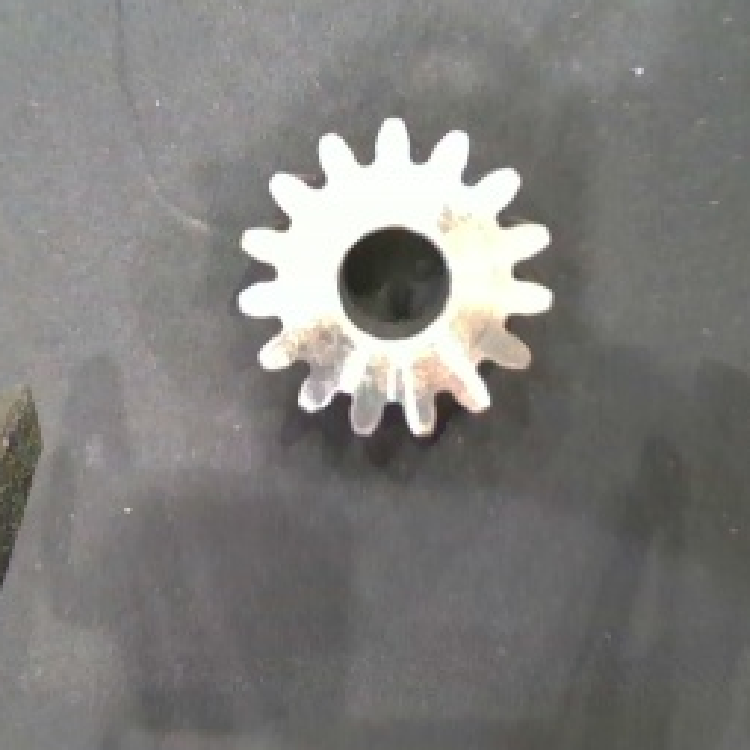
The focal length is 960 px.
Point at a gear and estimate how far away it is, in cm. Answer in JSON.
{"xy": [420, 352], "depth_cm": 13.0}
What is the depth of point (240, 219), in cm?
15.2
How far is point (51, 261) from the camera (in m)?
0.157
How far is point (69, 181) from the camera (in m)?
0.153
